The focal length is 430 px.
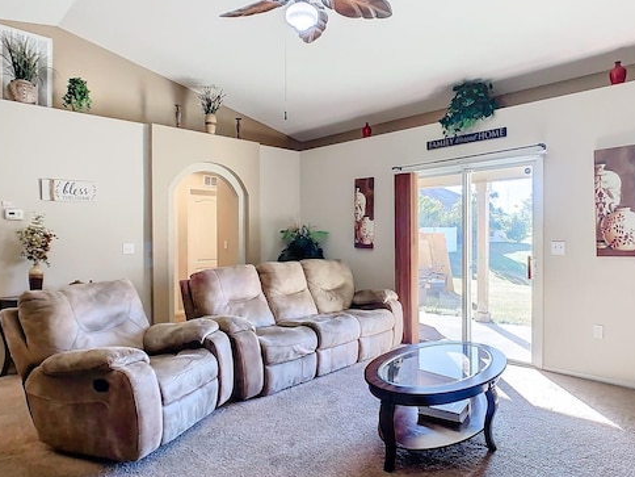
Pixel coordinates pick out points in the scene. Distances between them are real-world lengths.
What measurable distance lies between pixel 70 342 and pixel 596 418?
3549 mm

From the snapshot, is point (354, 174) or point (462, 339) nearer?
point (462, 339)

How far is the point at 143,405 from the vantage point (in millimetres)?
2350

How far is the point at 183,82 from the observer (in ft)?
18.1

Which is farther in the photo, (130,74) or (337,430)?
(130,74)

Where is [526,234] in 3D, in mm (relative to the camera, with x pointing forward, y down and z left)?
(4259, -40, -2079)

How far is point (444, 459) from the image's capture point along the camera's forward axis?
244 cm

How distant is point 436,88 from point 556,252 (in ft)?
7.19

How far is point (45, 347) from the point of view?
2592 millimetres

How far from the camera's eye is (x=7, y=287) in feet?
13.4

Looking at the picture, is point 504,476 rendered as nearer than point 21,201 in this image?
Yes

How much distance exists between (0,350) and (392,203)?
14.4ft

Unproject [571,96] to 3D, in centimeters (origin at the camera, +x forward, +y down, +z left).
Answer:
(388, -128, -230)

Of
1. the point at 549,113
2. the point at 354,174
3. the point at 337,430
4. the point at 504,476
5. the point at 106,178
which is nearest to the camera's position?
the point at 504,476

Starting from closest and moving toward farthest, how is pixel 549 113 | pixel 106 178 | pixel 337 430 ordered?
1. pixel 337 430
2. pixel 549 113
3. pixel 106 178

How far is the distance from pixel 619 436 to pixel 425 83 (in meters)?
3.66

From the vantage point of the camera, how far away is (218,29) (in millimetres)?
4265

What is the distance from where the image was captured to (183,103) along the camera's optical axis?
564 centimetres

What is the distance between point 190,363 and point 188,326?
395mm

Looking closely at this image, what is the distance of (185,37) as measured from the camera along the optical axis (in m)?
4.50

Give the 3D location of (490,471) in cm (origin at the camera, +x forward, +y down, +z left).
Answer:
(232, 125, -93)

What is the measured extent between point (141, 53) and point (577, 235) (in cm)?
501

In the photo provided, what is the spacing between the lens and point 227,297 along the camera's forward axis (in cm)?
401
